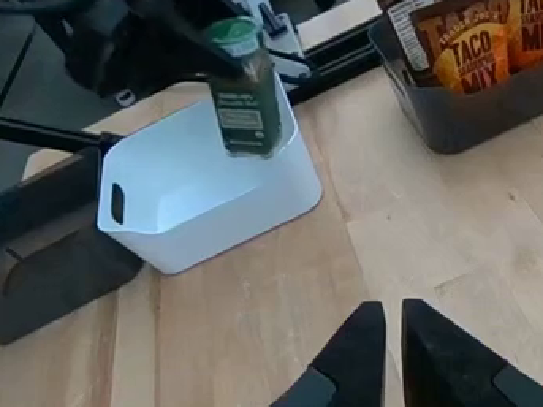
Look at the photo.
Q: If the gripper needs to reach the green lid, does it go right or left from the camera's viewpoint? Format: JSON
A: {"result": "left"}
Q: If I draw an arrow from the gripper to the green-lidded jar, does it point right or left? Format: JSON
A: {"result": "left"}
